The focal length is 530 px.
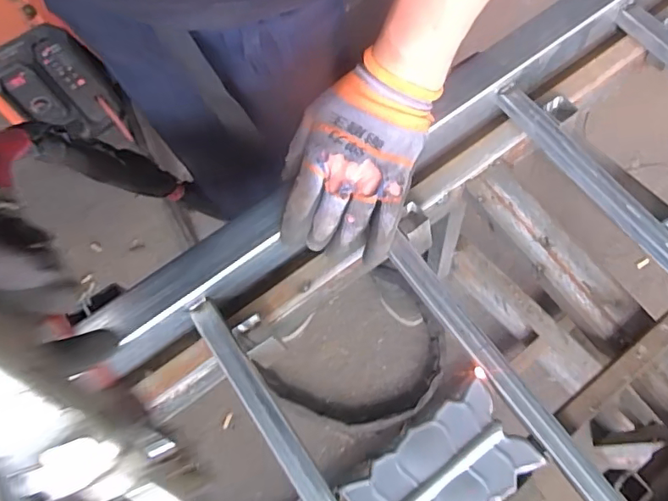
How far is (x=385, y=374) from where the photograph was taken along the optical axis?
4.151ft

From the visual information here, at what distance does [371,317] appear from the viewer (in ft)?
4.345

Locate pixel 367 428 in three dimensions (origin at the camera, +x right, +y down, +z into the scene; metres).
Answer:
(0.081, 0.395, 1.208)

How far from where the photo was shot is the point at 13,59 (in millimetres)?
1256

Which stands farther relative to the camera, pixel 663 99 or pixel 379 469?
pixel 663 99

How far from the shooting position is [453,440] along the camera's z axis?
401 millimetres

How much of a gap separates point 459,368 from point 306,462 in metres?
0.832

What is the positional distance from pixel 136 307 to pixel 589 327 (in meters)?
0.384

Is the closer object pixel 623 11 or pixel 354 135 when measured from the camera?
pixel 354 135

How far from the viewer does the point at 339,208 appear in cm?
43.7

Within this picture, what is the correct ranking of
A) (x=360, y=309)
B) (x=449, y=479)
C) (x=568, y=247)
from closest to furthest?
(x=449, y=479), (x=568, y=247), (x=360, y=309)

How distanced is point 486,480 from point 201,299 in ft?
0.886

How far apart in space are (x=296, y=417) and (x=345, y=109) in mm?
936

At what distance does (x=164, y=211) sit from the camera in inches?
56.34

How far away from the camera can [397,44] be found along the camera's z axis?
389 millimetres

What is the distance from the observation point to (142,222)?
140.3 centimetres

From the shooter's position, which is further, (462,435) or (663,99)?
(663,99)

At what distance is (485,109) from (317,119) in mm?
180

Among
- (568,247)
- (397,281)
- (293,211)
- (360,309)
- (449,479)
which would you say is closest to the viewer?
(449,479)

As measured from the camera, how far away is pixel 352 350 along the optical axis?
4.285ft

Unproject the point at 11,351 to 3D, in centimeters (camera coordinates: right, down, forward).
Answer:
(-13.4, 4.2, 24.7)

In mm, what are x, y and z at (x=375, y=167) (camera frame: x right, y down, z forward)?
(35, -68, 432)

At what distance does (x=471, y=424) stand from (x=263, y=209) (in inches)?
9.64
